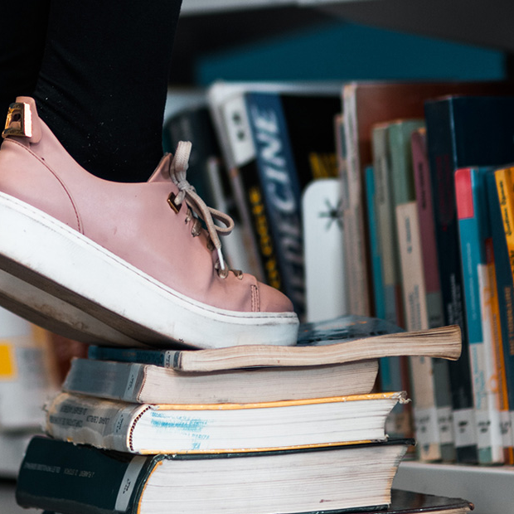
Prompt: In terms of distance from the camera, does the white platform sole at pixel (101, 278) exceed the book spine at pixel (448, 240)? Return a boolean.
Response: false

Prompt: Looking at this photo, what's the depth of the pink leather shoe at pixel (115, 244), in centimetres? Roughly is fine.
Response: 99cm

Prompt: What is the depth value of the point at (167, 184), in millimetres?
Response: 1035mm

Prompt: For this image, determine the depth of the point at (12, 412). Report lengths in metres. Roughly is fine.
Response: 1.47m

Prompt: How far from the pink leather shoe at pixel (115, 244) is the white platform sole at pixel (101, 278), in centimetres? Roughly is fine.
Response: 3cm

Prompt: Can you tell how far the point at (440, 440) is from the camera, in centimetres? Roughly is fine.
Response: 120cm

